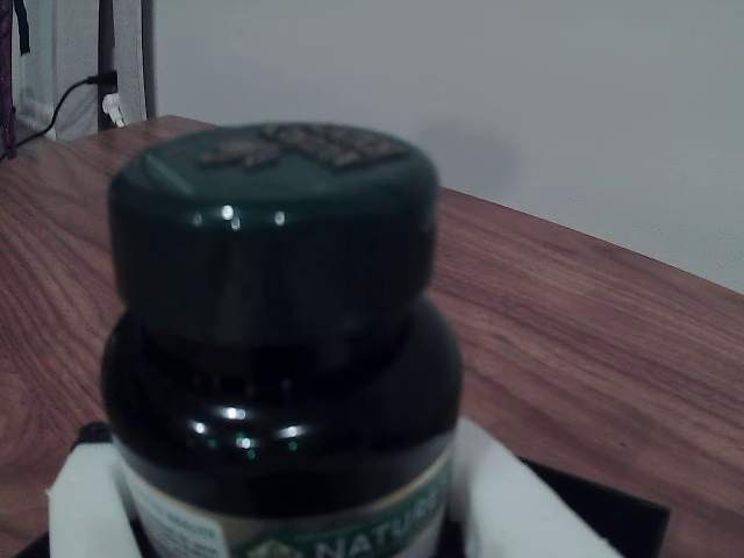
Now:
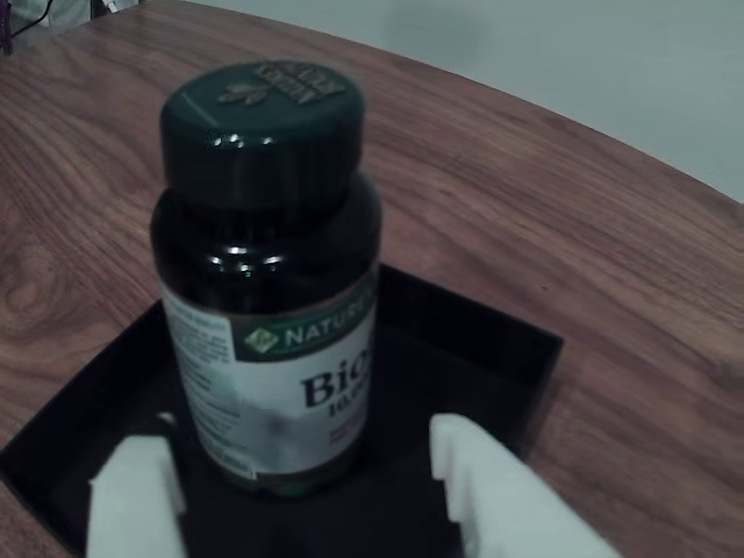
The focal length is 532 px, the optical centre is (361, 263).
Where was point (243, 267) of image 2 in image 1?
moved
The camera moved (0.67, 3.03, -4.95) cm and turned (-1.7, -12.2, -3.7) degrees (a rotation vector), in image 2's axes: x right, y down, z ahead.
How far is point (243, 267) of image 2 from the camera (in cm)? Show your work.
In image 1: it moved, so can't triangulate
Depth by eye ≈ 12.1 cm
